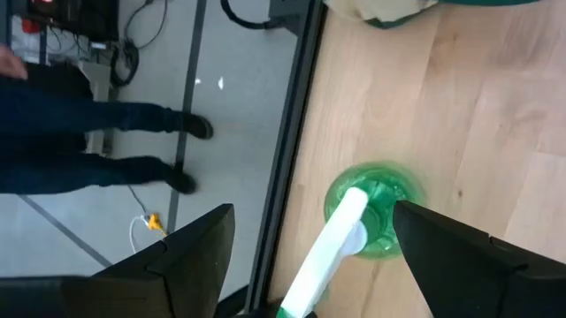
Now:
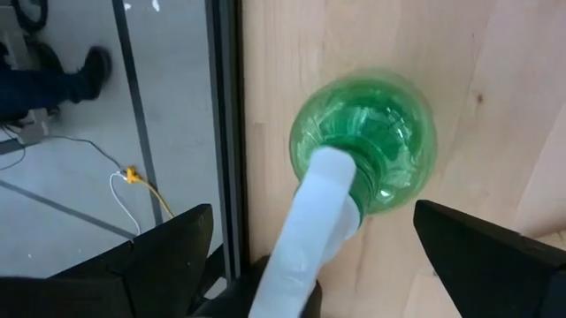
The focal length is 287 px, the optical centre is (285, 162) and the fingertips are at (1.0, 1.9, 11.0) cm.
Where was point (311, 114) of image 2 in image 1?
[342, 183]
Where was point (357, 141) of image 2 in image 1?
[373, 202]
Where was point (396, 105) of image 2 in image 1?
[400, 185]
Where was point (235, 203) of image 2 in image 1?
[269, 245]
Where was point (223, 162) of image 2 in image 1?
[270, 204]
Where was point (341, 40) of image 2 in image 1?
[370, 139]
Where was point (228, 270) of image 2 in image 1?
[248, 303]
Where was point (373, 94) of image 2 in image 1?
[387, 177]
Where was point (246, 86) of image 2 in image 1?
[298, 156]
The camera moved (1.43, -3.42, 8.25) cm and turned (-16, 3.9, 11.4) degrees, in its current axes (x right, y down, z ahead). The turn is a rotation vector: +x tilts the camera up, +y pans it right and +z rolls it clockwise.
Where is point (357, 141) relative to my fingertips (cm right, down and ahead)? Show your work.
Match in image 1: (373, 202)
Lens distortion: small
Without the rotation = (373, 202) rotated by (16, -3.9, -11.4) degrees = (351, 106)
Shift in y = 106 - 141 = -35 px
Pixels from centre = 106 - 162 = -56 px
Depth = (focal length * move down - pixels from centre * move ahead) / shift = (287 * (-3.42) - (-56) * 8.25) / (-35) = (-981.54 - (-462)) / (-35) = -519.54 / (-35) = 14.8 cm
Right of the camera = (x - centre x) * depth / focal length = (357 - 285) * 14.8 / 287 = 3.7 cm
Down from the camera = (y - centre y) * depth / focal length = (141 - 162) * 14.8 / 287 = -1.1 cm
From the fingertips = (right, down, depth) - fingertips = (3.7, -1.1, 14.8) - (1.0, 1.9, 11.0) = (2.7, -3.0, 3.8) cm
Between the fingers? no
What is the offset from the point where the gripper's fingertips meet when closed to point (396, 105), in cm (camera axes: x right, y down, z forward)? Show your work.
Match in image 1: (400, 185)
Lens distortion: small
Without the rotation = (400, 185) rotated by (16, -3.9, -11.4) degrees = (375, 83)
Shift in y = 83 - 105 = -22 px
Pixels from centre = 83 - 162 = -79 px
Depth = (focal length * move down - pixels from centre * move ahead) / shift = (287 * (-3.42) - (-79) * 8.25) / (-22) = (-981.54 - (-651.75)) / (-22) = -329.79 / (-22) = 15.0 cm
Right of the camera = (x - centre x) * depth / focal length = (396 - 285) * 15.0 / 287 = 5.8 cm
Down from the camera = (y - centre y) * depth / focal length = (105 - 162) * 15.0 / 287 = -3.0 cm
From the fingertips = (right, down, depth) - fingertips = (5.8, -3.0, 15.0) - (1.0, 1.9, 11.0) = (4.8, -4.9, 4.0) cm
Between the fingers? no
